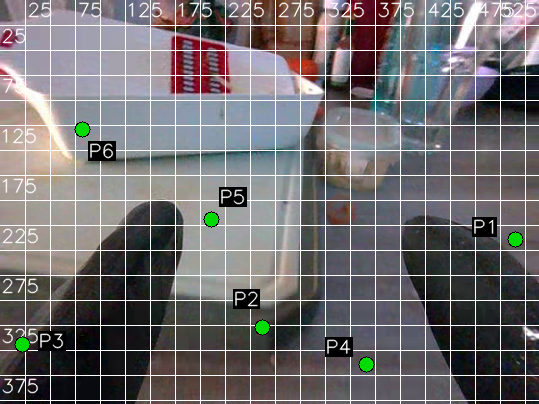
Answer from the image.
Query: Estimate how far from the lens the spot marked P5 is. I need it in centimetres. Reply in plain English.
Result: Approximately 21 centimeters.
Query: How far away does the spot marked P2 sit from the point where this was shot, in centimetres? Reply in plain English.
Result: About 15 centimeters.
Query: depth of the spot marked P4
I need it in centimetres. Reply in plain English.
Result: It's roughly 16 centimeters from the lens.
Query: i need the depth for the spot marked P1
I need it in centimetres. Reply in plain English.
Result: It's about 25 centimeters away.
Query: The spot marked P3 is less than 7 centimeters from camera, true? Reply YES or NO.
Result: YES
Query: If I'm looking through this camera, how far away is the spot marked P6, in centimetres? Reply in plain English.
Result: Estimated at 22 centimeters.
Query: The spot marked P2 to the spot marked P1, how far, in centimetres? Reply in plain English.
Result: Estimated: 21 centimeters.
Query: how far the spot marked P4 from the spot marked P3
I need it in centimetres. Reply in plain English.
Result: Around 14 centimeters.
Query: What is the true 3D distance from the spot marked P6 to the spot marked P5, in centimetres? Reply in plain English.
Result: approx 11 centimeters
